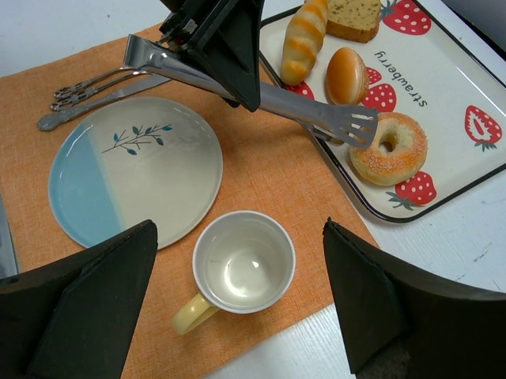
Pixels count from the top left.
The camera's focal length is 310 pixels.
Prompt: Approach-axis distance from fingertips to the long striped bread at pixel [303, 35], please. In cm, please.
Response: 32.4 centimetres

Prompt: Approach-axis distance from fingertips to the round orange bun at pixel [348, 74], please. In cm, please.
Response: 27.7 centimetres

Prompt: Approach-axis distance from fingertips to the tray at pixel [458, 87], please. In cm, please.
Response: 30.5 centimetres

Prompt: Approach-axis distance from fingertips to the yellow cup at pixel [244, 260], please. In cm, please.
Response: 7.3 centimetres

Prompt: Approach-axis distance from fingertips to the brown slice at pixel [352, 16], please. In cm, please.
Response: 40.1 centimetres

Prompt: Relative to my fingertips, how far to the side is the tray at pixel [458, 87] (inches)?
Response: right: 11.4 inches

